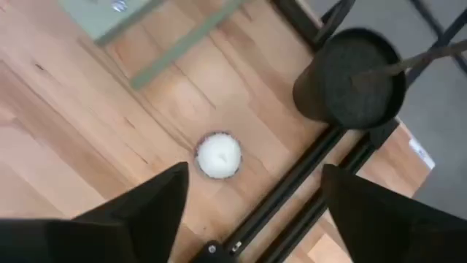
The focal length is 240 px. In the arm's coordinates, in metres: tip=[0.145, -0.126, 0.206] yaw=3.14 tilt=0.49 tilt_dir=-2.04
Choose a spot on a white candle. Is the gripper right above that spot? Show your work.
White candle: pixel (218, 155)
Spot straight below the gripper: (205, 159)
Error right in the picture ≈ 0.016 m
Error up in the picture ≈ 0.005 m
Picture right, in the arm's axes = (cos(yaw), sin(yaw)) = (cos(3.14), sin(3.14)) = (-1.000, 0.002)
Picture up, in the arm's axes = (-sin(yaw), cos(yaw)) = (-0.002, -1.000)
Move = error right × picture right + error up × picture up = 0.016 × (-1.000, 0.002) + 0.005 × (-0.002, -1.000) = (-0.016, -0.005) m
Target = tip + move = (0.145, -0.126) + (-0.016, -0.005) = (0.129, -0.131) m
Distance to move = √((-0.016)² + (-0.005)²) = 0.017 m
Lined up (within 0.02 m)? 0.017 < 0.02, so yes
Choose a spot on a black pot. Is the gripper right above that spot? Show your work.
Black pot: pixel (358, 77)
Spot straight below the gripper: (205, 159)
Error right in the picture ≈ 0.151 m
Error up in the picture ≈ 0.088 m
Picture right, in the arm's axes = (cos(yaw), sin(yaw)) = (cos(3.14), sin(3.14)) = (-1.000, 0.002)
Picture up, in the arm's axes = (-sin(yaw), cos(yaw)) = (-0.002, -1.000)
Move = error right × picture right + error up × picture up = 0.151 × (-1.000, 0.002) + 0.088 × (-0.002, -1.000) = (-0.151, -0.088) m
Target = tip + move = (0.145, -0.126) + (-0.151, -0.088) = (-0.006, -0.214) m
Distance to move = √((-0.151)² + (-0.088)²) = 0.175 m
Lined up (within 0.02 m)? 0.175 ≥ 0.02, so no
